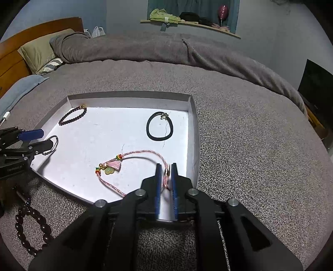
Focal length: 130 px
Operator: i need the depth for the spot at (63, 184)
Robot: ~12.4 cm
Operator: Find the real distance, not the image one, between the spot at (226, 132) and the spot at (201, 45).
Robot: ~52.1 cm
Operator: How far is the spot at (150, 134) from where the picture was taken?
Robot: ~19.0 cm
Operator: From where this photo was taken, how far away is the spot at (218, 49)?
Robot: ~47.6 cm
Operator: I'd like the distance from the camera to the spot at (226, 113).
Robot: ~24.8 cm
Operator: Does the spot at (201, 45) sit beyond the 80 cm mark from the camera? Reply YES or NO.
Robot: NO
